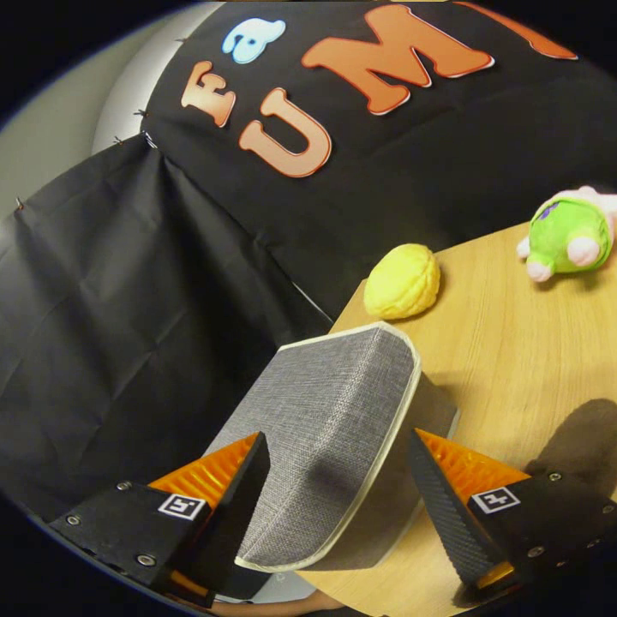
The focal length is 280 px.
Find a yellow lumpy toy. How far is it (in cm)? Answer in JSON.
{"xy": [402, 280], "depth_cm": 46.5}
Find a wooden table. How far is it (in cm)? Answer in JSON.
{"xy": [552, 368], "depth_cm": 23.8}
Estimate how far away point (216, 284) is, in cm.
90.7
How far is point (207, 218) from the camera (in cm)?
89.8
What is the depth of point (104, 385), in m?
0.636
